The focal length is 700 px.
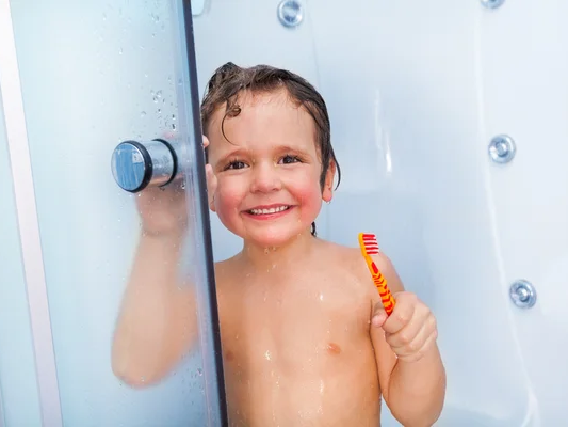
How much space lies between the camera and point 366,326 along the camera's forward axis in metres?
0.96

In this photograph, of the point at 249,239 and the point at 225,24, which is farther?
the point at 225,24

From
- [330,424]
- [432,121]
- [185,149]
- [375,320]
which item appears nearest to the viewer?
[185,149]

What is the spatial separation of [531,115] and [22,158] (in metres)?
0.71

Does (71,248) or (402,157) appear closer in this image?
(71,248)

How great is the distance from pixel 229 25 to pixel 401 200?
447mm

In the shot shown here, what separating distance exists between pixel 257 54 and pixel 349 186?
0.96 ft

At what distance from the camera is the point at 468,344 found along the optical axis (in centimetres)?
112

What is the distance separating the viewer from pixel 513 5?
1.02m

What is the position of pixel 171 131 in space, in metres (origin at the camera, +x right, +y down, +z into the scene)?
(-0.10, -0.07, 0.63)

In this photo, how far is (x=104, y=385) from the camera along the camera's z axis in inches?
29.9

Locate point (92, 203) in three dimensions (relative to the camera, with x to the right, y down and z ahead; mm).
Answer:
(-196, -10, 717)

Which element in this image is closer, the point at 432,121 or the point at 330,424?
the point at 330,424

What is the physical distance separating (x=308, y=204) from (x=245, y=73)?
7.7 inches

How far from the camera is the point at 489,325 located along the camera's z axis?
110 cm

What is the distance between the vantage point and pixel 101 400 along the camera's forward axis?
0.76 metres

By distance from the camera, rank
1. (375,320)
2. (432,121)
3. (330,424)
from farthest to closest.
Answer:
(432,121) → (330,424) → (375,320)

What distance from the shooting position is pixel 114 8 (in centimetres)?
66

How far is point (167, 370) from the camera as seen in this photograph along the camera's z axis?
708 mm

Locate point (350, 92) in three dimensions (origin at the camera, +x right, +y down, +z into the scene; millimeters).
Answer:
(113, -207, 1198)

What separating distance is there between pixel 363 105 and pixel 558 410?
57 centimetres

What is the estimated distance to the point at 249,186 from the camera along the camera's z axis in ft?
2.97

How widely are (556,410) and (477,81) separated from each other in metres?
0.51
